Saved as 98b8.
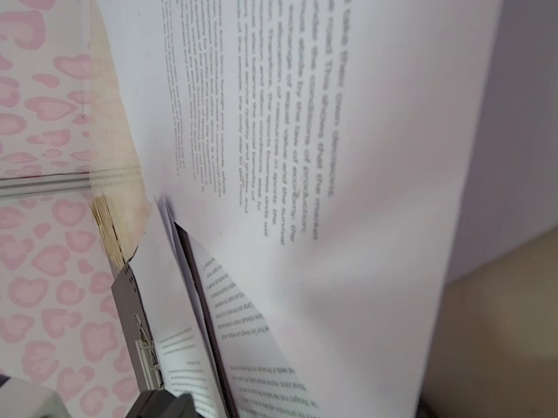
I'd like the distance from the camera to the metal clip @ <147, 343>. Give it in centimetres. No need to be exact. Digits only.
41

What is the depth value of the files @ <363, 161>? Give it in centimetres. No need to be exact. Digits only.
9

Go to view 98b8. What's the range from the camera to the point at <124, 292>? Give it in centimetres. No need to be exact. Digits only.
53

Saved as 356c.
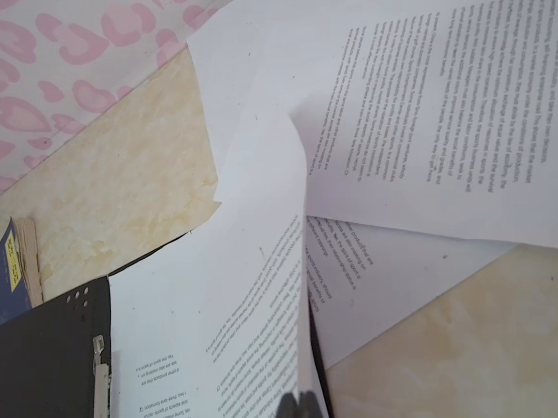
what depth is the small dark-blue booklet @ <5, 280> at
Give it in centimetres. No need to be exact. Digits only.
49

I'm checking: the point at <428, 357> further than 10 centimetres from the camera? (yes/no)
Yes

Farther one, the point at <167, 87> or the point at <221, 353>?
point at <167, 87>

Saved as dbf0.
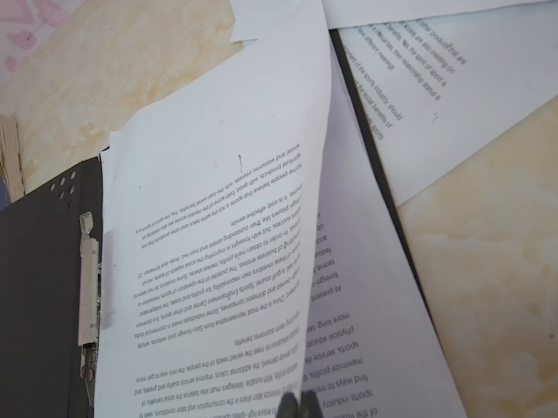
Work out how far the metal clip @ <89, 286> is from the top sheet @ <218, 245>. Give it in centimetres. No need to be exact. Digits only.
11

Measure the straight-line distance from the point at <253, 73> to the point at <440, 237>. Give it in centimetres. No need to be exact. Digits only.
16

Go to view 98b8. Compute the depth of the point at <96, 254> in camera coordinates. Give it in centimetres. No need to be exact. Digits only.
85

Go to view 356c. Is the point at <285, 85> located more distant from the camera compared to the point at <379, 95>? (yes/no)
Yes

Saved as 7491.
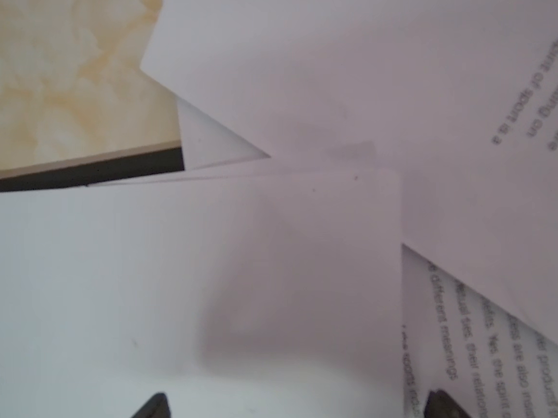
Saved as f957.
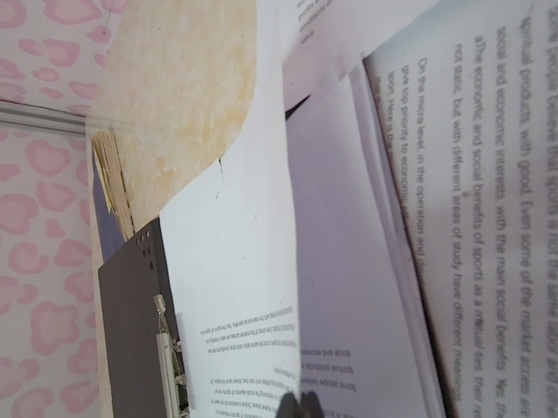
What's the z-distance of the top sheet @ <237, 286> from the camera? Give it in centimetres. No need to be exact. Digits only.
20

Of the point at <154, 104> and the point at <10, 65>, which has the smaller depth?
point at <154, 104>

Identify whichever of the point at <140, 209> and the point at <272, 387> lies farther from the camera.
point at <140, 209>

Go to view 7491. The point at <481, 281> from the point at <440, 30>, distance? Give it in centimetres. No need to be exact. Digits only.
7

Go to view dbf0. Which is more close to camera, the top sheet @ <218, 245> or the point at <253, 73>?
top sheet @ <218, 245>

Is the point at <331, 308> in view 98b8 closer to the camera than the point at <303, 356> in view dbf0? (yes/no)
Yes

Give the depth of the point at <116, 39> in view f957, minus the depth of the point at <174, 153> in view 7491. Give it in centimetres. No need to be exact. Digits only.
36

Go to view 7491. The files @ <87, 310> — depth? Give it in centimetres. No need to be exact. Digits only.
12

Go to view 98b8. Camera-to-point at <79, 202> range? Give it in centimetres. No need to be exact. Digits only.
87

